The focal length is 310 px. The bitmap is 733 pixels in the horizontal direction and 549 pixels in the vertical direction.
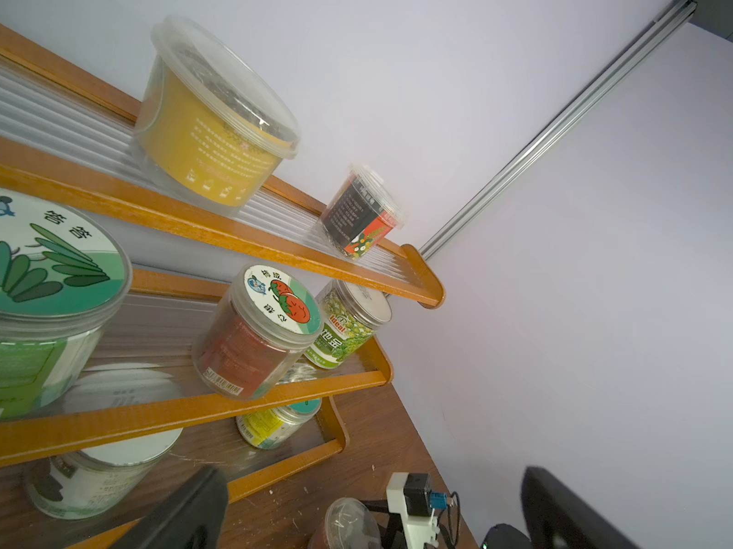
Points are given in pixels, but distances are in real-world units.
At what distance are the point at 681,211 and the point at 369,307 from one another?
2.048 feet

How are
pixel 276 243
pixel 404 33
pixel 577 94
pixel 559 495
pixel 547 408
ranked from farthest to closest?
pixel 577 94, pixel 547 408, pixel 404 33, pixel 276 243, pixel 559 495

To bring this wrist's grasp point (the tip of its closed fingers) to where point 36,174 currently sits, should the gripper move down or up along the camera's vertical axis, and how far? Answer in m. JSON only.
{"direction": "up", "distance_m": 0.090}

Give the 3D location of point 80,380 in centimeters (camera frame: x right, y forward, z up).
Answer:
(-18.9, 20.2, -6.6)

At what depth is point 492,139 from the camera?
70.6 centimetres

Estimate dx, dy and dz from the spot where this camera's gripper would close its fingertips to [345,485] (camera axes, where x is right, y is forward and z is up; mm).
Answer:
(-35, 380, -258)

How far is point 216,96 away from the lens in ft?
0.478

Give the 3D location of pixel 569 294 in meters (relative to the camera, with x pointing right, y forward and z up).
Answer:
(0.430, 0.648, -0.042)

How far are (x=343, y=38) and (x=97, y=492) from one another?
512mm

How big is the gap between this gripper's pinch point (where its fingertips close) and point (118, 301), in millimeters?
158

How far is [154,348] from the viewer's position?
0.247 meters

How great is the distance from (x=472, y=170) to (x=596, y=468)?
2.088 feet

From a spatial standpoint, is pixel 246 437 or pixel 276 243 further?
pixel 246 437

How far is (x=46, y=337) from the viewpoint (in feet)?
0.464

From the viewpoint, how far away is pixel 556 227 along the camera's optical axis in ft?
2.252

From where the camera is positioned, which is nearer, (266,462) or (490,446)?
(266,462)

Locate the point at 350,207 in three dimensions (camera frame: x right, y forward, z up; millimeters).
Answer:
(-14, 272, 53)

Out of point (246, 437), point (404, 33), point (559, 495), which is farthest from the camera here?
point (404, 33)

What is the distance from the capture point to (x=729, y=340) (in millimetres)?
498

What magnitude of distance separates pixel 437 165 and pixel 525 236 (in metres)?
0.258

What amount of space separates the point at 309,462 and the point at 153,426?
27.6 centimetres

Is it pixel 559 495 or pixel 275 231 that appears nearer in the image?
pixel 559 495

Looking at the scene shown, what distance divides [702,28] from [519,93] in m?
0.326

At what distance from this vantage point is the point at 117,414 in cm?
19.9

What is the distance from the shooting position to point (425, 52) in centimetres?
48.3

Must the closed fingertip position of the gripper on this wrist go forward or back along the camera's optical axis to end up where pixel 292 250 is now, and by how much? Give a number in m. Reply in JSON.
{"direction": "forward", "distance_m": 0.126}

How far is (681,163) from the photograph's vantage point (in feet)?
1.900
